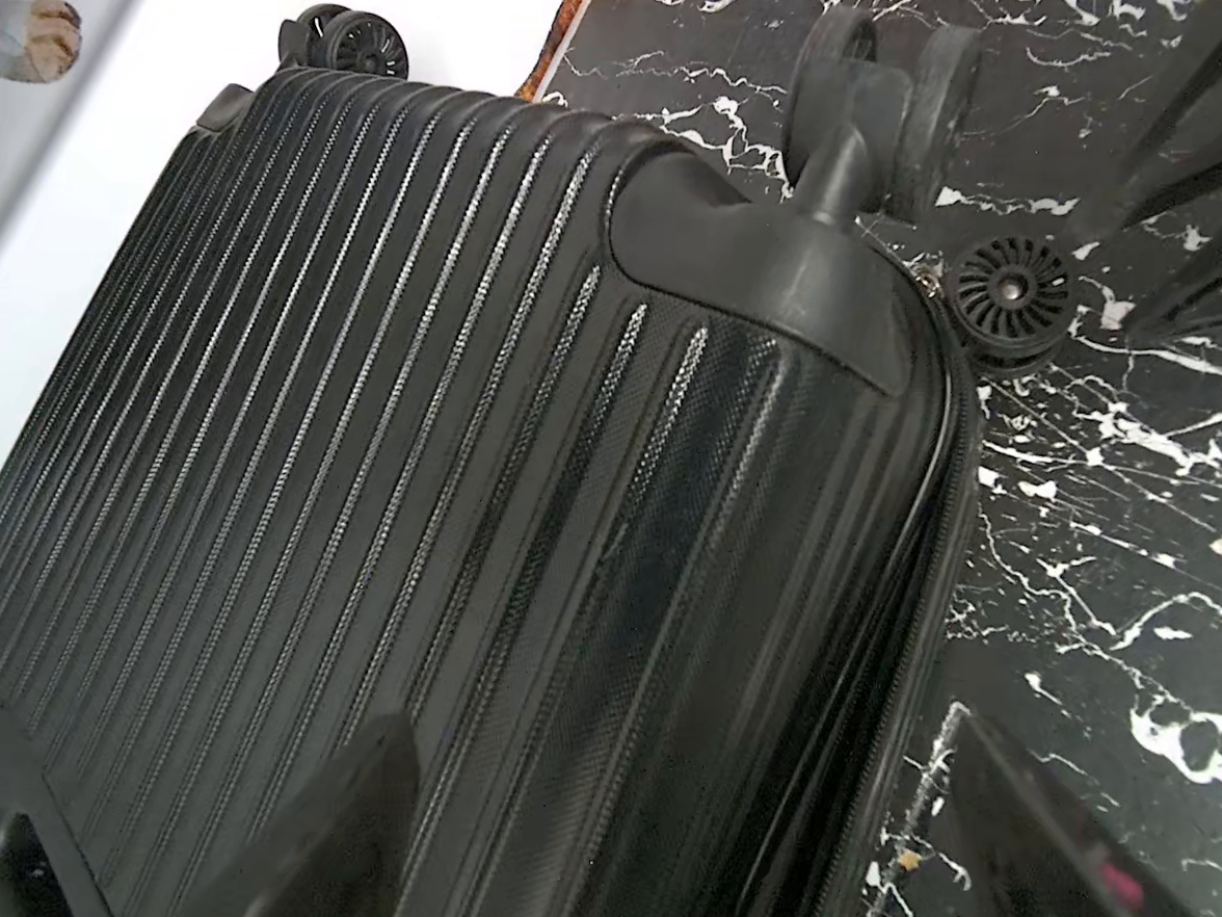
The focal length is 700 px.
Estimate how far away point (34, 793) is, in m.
0.251
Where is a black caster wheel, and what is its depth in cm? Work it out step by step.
Pixel: (1011, 298)
Edges: (989, 240), (1040, 366)
Span in the image = sqrt((1040 - 989)^2 + (366 - 240)^2) = 136 px
Physical span ≈ 6.6 cm
Distance from the camera = focal length * physical span / span in the image = 700 * 6.6 / 136 = 34.0 cm
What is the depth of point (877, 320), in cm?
15.8
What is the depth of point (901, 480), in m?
0.162
